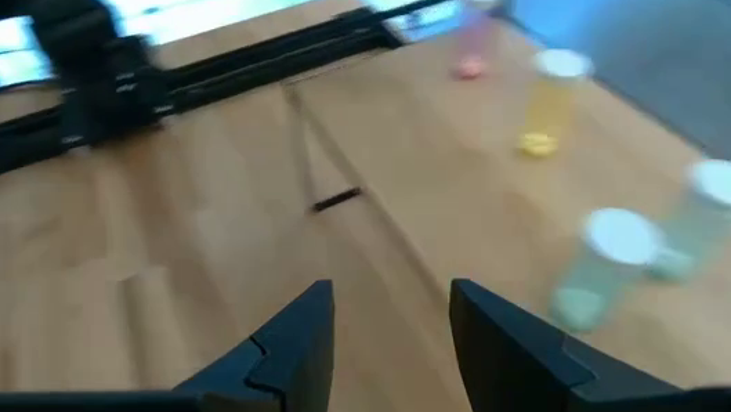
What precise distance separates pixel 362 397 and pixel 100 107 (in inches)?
17.22

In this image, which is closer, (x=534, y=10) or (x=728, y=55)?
(x=728, y=55)

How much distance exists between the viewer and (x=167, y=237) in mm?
438

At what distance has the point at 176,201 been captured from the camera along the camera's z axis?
1.540 feet

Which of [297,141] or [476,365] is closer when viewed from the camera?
[476,365]

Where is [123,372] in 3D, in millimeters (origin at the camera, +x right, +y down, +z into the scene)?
(-195, 134, 351)

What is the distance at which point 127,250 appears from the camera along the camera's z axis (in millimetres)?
429

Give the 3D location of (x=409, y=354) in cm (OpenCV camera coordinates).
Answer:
(3.5, 11.8, 35.4)

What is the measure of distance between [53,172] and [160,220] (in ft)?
0.550

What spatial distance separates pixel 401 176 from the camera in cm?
27.8

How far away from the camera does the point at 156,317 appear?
38.2 centimetres

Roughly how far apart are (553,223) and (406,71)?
0.166 metres

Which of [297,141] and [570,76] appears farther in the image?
[297,141]

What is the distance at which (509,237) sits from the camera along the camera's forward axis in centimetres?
24.6

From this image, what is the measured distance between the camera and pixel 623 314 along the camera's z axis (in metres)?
0.214

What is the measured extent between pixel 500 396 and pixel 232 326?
33.4cm

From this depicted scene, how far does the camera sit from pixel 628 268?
0.546ft

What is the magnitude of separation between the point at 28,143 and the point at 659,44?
7.930ft

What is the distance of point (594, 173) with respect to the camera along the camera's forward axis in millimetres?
273

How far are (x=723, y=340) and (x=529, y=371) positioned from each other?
19.9 cm

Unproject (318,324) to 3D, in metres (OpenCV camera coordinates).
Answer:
(-0.009, 0.021, 0.080)

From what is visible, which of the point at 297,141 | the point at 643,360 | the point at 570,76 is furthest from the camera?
the point at 297,141

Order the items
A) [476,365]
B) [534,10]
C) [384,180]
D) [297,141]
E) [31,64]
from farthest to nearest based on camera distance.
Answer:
[534,10], [31,64], [297,141], [384,180], [476,365]
